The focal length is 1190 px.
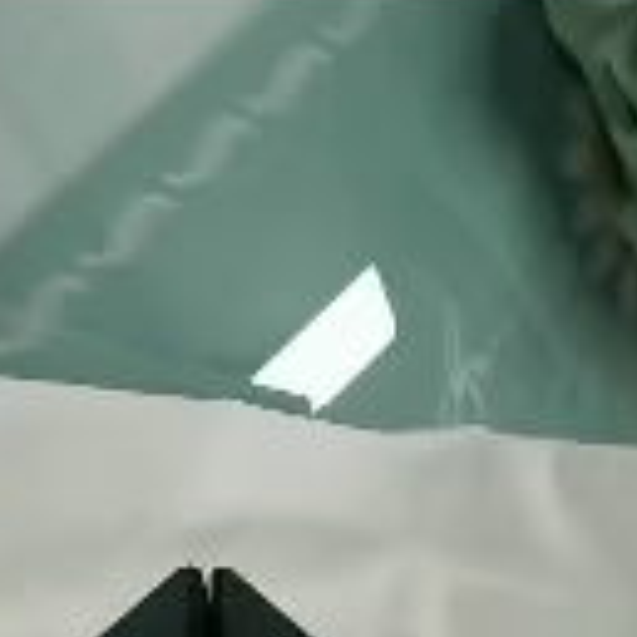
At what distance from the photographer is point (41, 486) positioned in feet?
0.972

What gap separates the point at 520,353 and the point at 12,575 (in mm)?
221

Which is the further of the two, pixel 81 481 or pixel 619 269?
pixel 619 269

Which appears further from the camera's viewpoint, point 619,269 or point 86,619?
point 619,269

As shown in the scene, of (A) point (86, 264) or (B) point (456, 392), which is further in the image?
(B) point (456, 392)

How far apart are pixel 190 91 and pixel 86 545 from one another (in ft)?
0.403

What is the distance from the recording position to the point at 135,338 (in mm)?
316

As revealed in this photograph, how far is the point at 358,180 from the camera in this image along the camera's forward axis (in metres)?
0.370

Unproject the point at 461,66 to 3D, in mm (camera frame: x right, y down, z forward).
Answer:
(46, -81, 400)

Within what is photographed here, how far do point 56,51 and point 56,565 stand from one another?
12.9cm

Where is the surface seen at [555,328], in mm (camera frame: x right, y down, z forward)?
(89, 4, 458)

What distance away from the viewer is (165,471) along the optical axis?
321 millimetres

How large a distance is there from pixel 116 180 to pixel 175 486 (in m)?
0.084

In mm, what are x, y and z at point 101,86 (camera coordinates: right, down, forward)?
(-54, -57, 297)

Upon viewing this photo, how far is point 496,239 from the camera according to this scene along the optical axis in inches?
16.73

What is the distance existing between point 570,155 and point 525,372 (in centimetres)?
8.1

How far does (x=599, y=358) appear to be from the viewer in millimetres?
484

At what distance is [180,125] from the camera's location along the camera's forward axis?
317 mm

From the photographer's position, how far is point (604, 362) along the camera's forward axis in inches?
19.17

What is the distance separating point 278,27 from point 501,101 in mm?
108

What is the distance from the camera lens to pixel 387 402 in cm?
39.5
